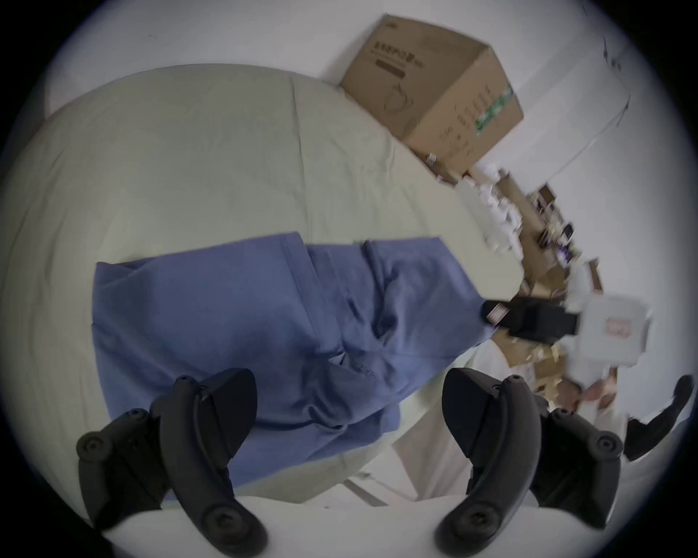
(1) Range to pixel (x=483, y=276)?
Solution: Around 16.5 in
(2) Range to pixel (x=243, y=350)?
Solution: Around 5.2 in
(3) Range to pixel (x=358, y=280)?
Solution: Around 8.3 in
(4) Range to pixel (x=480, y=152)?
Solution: Around 28.4 in
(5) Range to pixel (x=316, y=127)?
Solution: Around 13.7 in
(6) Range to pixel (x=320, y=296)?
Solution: Around 7.0 in
